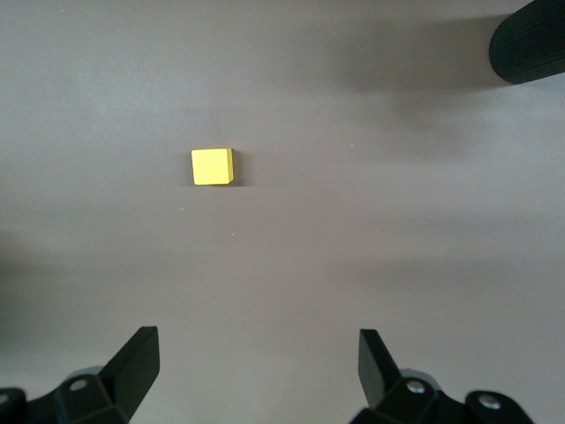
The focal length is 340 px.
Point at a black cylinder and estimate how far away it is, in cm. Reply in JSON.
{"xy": [530, 40], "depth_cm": 38.0}
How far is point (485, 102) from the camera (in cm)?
49.1
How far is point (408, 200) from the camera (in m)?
0.525
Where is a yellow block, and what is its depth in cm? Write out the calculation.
Pixel: (214, 166)
Edges: (191, 168), (233, 166)
Span in pixels = √((233 - 191)² + (168 - 166)²) = 42 px
Actual span ≈ 5.8 cm
Depth = focal length × actual span / span in pixels = 340 × 5.8 / 42 = 47.0 cm
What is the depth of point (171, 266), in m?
0.565
